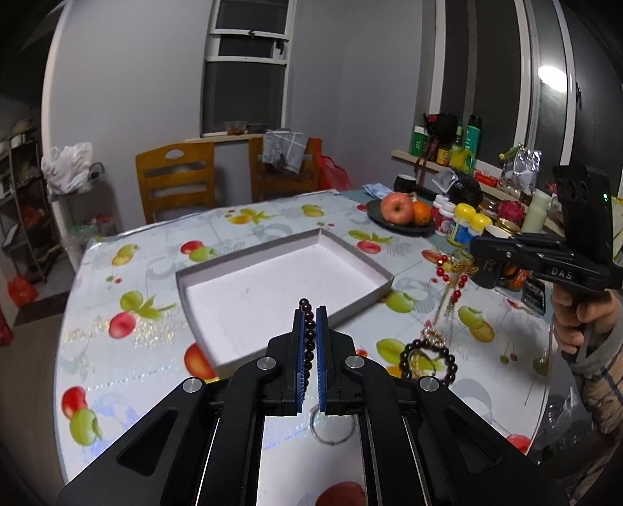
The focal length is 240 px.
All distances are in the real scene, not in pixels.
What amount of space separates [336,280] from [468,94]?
113.0 centimetres

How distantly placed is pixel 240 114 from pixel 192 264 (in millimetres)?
1186

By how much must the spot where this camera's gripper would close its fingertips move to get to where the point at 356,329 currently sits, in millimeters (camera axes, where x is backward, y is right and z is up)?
(-188, 62, -65)

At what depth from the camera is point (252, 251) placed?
407 millimetres

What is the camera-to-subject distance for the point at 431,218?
0.630 m

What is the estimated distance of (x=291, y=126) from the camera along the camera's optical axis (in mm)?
1329

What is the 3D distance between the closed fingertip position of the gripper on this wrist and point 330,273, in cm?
29.0

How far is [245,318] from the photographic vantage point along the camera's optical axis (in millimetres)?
314

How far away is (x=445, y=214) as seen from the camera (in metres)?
0.573

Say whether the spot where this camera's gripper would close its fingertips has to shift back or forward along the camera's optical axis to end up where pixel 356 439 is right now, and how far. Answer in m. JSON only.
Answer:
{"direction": "forward", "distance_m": 0.057}

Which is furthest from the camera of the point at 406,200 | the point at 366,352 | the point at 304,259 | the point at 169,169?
the point at 169,169

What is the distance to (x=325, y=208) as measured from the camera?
681 millimetres

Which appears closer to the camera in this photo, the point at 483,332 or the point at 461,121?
the point at 483,332

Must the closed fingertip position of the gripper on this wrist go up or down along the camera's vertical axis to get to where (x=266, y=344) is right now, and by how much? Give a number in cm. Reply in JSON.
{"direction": "down", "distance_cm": 7.4}

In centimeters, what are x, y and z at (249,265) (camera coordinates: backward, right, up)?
(-41.3, -11.0, -1.4)

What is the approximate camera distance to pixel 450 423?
0.053 meters

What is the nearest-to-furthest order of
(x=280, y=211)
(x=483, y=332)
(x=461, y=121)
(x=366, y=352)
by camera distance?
(x=366, y=352)
(x=483, y=332)
(x=280, y=211)
(x=461, y=121)

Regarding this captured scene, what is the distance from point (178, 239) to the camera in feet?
1.562

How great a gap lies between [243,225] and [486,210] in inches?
31.68

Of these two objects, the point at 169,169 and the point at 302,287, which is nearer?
the point at 302,287

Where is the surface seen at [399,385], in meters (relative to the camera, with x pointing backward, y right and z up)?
(-0.074, 0.032, -0.047)

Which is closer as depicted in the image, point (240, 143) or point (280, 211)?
point (280, 211)

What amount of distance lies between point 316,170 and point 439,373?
125.2cm

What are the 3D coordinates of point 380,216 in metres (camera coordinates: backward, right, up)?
(-0.601, 0.178, 0.104)

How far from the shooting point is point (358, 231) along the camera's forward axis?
1.884 ft

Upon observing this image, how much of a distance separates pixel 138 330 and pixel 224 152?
1188 mm

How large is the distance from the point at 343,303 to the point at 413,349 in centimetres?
12.7
